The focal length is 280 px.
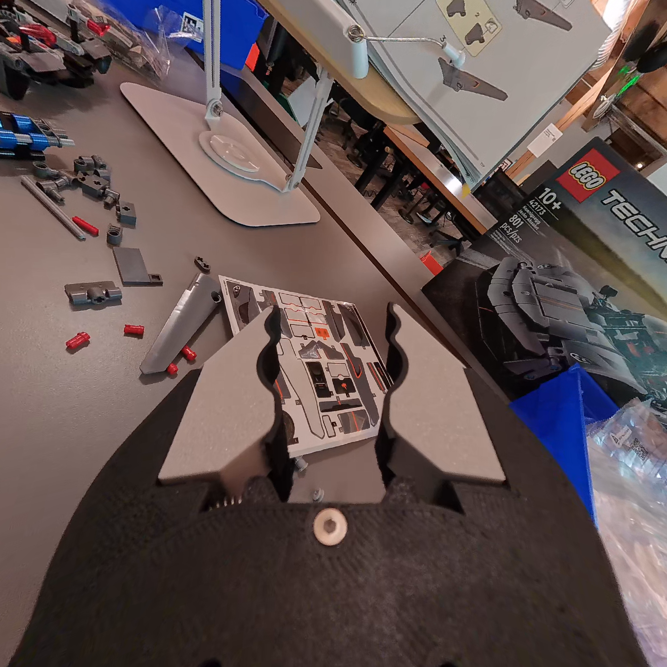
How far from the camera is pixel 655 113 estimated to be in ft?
15.61

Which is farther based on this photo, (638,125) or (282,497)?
(638,125)

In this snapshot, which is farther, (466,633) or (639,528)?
(639,528)

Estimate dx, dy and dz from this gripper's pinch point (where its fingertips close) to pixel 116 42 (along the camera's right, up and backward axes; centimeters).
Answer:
(-25.6, 32.8, -17.7)

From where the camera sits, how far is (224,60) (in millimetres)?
540

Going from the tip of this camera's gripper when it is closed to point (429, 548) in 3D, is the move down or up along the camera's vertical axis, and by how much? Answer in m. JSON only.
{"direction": "down", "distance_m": 0.051}

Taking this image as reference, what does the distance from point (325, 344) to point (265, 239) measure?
0.454 feet

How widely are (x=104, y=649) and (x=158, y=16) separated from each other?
58.5 cm

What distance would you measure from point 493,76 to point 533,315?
10.86 inches

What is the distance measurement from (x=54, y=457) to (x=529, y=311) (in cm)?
47.8

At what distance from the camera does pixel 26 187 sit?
18.8 centimetres

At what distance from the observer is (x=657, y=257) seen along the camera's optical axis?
299 mm

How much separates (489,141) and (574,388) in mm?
263

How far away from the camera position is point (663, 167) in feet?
15.73

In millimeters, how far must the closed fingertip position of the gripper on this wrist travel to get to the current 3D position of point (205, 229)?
183

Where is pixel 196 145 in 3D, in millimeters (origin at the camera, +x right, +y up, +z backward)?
(-160, 219, -327)

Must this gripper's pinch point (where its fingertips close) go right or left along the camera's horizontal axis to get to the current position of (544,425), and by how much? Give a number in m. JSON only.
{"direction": "right", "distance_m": 0.212}

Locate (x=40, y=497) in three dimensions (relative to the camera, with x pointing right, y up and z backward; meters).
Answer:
(-0.123, -0.069, -0.117)

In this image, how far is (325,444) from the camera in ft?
0.64

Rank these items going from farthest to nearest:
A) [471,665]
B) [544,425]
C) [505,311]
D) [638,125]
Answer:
[638,125] > [505,311] > [544,425] > [471,665]

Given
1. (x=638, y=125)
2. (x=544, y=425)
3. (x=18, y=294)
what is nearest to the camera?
(x=18, y=294)

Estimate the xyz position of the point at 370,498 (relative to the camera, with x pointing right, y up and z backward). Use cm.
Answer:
(2.7, -12.0, -20.3)

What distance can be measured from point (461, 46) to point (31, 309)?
1.196 feet

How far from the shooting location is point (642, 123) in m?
4.96

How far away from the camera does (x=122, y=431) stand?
0.14 meters

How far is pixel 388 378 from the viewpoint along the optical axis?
28.6cm
